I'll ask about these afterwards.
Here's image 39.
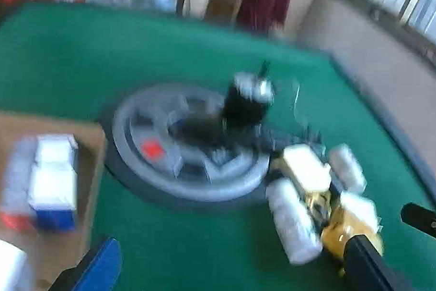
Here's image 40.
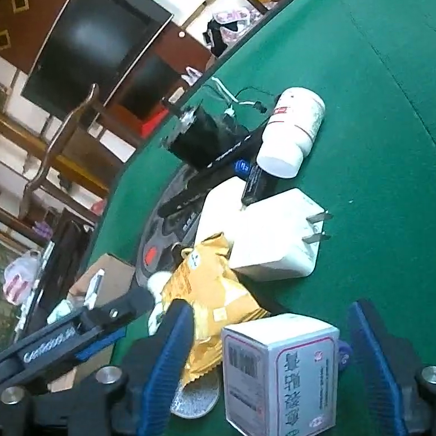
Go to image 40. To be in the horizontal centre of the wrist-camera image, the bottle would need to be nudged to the left.
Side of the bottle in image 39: right.
